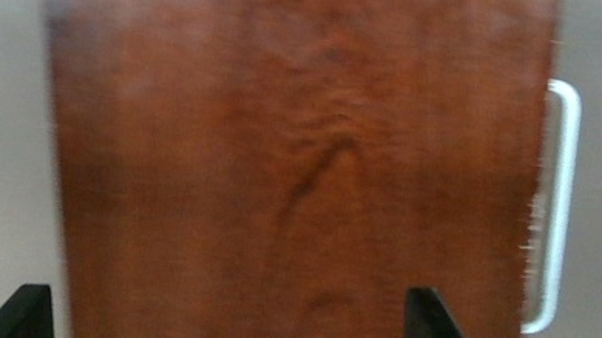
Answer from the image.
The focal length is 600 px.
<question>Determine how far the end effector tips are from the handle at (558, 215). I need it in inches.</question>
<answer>The fingertips are 17.7in from the handle at (558, 215).</answer>
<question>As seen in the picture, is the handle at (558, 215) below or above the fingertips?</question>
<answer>The handle at (558, 215) appears above the fingertips in the picture.</answer>
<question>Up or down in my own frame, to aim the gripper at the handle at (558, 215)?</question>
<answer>You'd move down.</answer>
